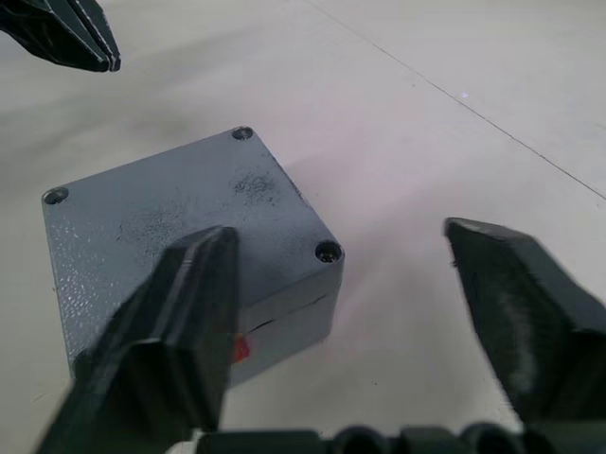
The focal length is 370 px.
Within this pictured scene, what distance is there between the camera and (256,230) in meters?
0.11

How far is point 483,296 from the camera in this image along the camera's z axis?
0.08 meters

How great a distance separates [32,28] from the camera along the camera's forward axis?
0.416 ft

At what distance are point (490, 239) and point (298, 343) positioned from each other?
8.3 centimetres

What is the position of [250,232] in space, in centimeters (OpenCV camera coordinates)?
(-1.6, 0.3, 11.3)

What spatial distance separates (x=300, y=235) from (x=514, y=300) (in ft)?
0.20

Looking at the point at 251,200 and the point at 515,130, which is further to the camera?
the point at 515,130

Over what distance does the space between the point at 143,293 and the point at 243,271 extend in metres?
0.04

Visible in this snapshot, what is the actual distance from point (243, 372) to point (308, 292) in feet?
0.14

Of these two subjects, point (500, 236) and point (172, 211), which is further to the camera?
point (172, 211)

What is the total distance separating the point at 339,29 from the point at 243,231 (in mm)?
283

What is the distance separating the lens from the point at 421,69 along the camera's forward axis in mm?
290

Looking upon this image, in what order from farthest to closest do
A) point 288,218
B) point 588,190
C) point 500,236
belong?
point 588,190 > point 288,218 > point 500,236

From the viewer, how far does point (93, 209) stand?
0.12 meters

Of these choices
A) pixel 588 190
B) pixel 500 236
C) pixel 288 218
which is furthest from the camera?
pixel 588 190

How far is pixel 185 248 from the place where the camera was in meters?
0.08

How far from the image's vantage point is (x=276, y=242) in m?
0.11

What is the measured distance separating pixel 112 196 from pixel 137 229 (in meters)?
0.02

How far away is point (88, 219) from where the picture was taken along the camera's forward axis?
0.12 metres

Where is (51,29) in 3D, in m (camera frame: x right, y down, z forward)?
(-0.084, -0.065, 0.122)

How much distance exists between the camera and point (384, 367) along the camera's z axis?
0.14 metres

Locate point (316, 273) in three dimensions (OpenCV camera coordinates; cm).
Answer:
(0.4, 1.4, 10.4)

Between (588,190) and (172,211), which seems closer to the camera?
(172,211)
